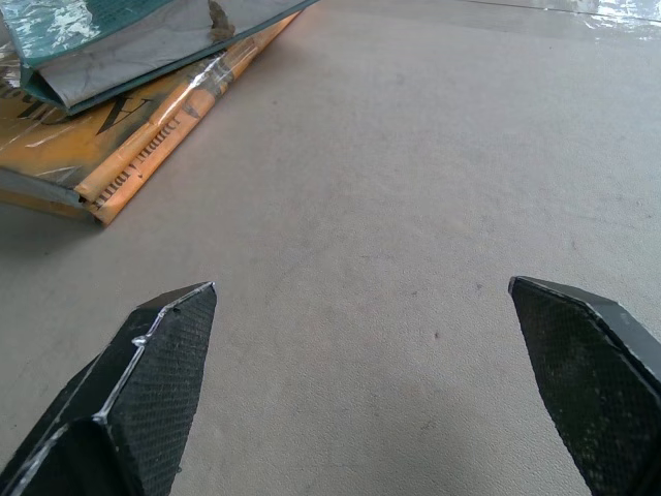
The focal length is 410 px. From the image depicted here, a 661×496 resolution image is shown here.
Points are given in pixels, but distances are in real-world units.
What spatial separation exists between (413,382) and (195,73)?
0.588 ft

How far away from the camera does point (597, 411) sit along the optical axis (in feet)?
0.228

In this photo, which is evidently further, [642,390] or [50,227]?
[50,227]

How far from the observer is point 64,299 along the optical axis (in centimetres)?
15.3

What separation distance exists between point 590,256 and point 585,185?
1.31 inches

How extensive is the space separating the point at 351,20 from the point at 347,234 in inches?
6.37

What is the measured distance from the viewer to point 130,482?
60 millimetres

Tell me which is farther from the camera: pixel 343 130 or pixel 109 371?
pixel 343 130

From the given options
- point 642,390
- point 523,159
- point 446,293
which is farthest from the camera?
point 523,159

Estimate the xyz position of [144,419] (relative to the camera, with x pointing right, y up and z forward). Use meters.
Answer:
(-0.029, -0.027, 0.064)

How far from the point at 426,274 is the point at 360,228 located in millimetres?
31

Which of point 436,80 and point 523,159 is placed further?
point 436,80

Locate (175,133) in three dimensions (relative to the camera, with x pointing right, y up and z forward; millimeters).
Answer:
(-74, 56, 196)

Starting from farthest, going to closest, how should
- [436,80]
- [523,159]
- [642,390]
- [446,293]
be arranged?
[436,80], [523,159], [446,293], [642,390]

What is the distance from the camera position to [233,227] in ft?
0.535

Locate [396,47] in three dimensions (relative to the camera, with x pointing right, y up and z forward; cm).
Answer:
(3.8, 11.2, 22.3)

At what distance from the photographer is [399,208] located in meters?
0.157

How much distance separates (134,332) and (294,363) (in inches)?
2.50

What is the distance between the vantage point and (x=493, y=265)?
5.37 inches

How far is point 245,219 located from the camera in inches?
6.49

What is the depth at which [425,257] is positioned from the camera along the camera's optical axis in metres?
0.142

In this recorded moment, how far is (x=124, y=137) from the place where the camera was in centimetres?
18.1

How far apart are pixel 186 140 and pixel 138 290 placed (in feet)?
0.287
